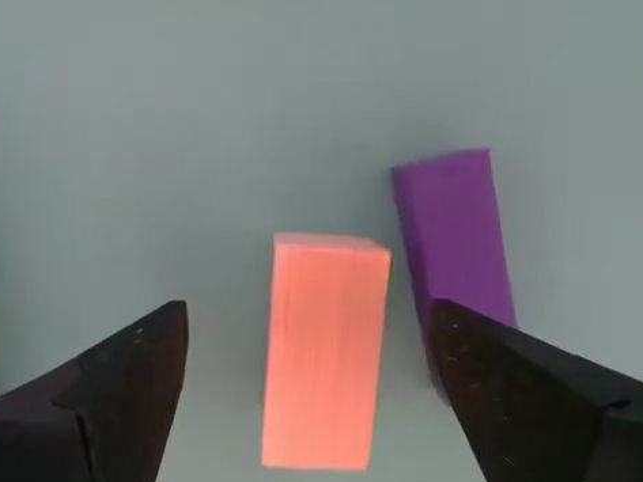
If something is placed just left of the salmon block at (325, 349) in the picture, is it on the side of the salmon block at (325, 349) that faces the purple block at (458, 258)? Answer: No.
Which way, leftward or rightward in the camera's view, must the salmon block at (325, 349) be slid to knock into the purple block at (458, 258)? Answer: Rightward.
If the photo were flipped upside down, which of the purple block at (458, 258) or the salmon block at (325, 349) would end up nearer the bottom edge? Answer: The purple block.
